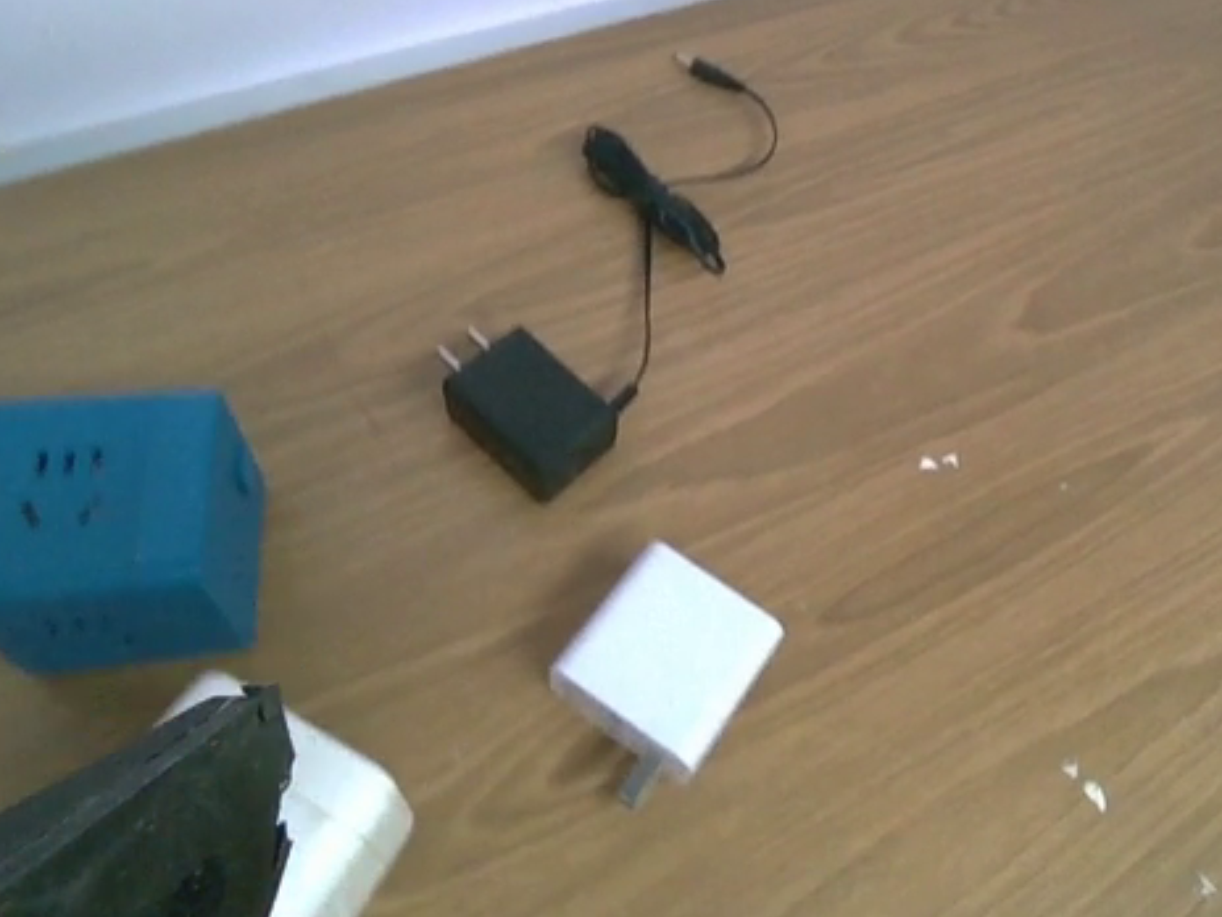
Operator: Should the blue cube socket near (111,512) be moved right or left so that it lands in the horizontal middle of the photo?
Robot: right
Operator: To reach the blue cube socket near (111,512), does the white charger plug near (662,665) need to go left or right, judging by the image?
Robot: left
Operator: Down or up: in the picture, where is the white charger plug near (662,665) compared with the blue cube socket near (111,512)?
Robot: down
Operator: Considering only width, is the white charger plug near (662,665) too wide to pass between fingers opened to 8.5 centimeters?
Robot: no
